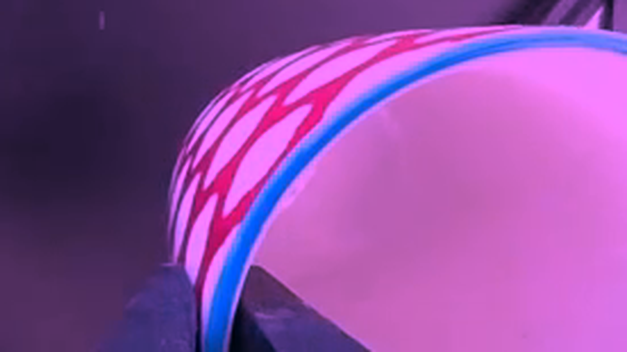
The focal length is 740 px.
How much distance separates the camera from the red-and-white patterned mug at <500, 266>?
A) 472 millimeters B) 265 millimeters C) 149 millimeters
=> C) 149 millimeters
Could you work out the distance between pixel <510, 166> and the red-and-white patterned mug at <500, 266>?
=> 19 millimeters
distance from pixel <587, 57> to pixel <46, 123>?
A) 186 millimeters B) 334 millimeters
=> A) 186 millimeters
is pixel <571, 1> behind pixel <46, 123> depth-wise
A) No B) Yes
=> B) Yes
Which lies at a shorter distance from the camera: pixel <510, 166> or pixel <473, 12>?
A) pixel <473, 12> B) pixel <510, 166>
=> B) pixel <510, 166>
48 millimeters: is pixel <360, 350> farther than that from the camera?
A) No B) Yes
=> B) Yes
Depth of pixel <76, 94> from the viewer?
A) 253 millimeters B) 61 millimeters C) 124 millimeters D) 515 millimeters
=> A) 253 millimeters
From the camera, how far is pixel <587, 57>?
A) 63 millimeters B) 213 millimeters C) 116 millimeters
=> C) 116 millimeters
